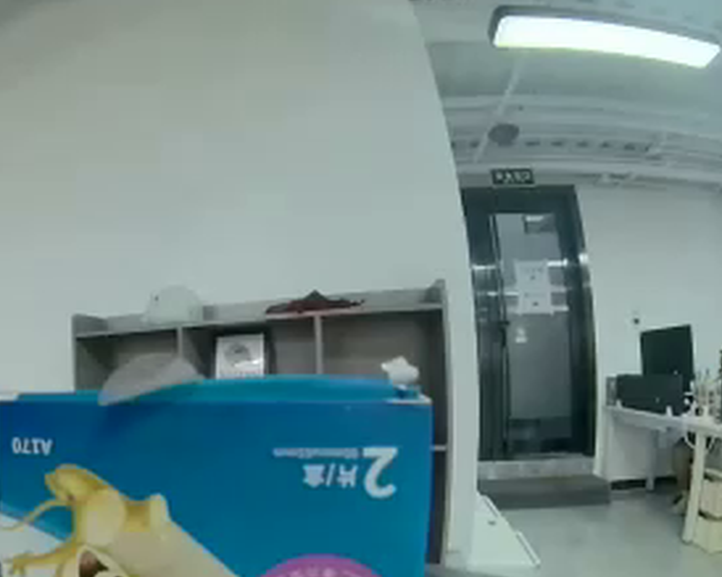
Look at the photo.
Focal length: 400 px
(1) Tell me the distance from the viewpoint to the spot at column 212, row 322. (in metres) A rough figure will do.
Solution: 0.81 metres
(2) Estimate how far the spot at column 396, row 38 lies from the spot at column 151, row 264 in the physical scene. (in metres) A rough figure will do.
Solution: 0.91 metres
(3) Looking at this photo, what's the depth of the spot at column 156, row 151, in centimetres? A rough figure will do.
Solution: 103 centimetres
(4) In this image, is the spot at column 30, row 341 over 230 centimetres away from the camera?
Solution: No
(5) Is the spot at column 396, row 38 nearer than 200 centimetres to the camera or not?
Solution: Yes
